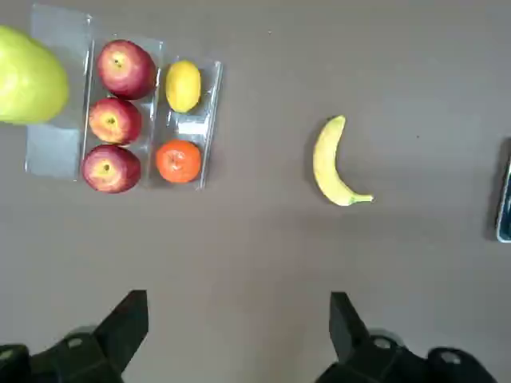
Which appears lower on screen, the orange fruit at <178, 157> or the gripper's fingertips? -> The gripper's fingertips.
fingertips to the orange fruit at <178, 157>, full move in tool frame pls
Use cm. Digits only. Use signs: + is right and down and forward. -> -12.5, -6.8, 35.6
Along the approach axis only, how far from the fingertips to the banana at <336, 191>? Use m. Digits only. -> 0.416
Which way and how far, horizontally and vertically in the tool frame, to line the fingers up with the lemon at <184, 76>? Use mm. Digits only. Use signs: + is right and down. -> -112, -195
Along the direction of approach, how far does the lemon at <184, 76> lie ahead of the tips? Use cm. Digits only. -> 35.2
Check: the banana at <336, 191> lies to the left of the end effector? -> No.
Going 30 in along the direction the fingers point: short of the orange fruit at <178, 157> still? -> No.
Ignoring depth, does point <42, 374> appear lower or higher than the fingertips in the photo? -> Lower.
